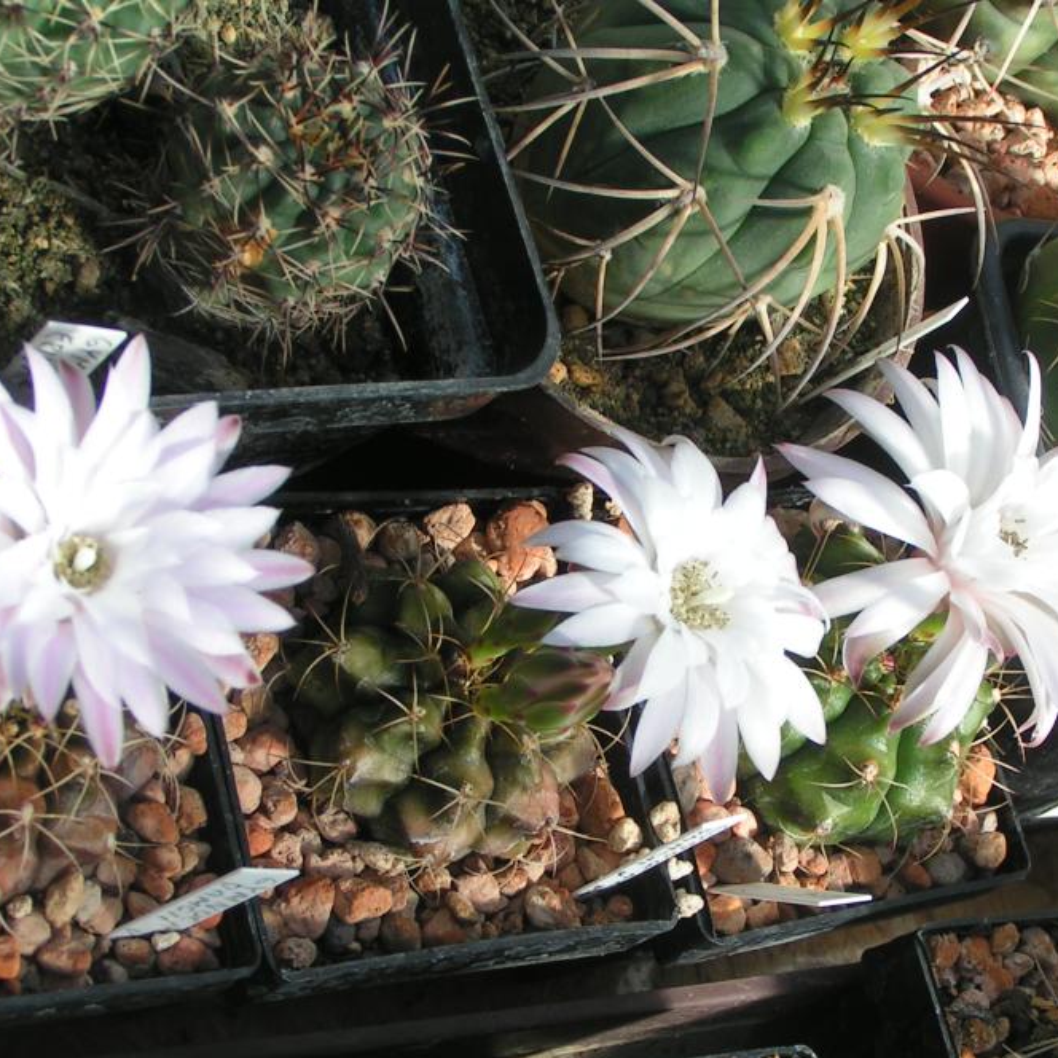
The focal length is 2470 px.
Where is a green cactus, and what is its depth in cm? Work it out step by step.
Pixel: (297, 182)
Edge pixels: (228, 322), (387, 21)
Size in pixels = √((387 - 228)² + (322 - 21)²) = 340 px
Physical size ≈ 4.4 cm
Distance = focal length · physical size / size in pixels = 2470 · 4.4 / 340 = 32.0 cm
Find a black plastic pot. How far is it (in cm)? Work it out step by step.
Pixel: (493, 948)
Edge pixels: (419, 493), (512, 963)
Size in pixels = √((512 - 419)² + (963 - 493)²) = 479 px
Physical size ≈ 6.8 cm
Distance = focal length · physical size / size in pixels = 2470 · 6.8 / 479 = 35.1 cm
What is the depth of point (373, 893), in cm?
34.3
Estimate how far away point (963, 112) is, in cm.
42.7
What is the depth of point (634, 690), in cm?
31.6
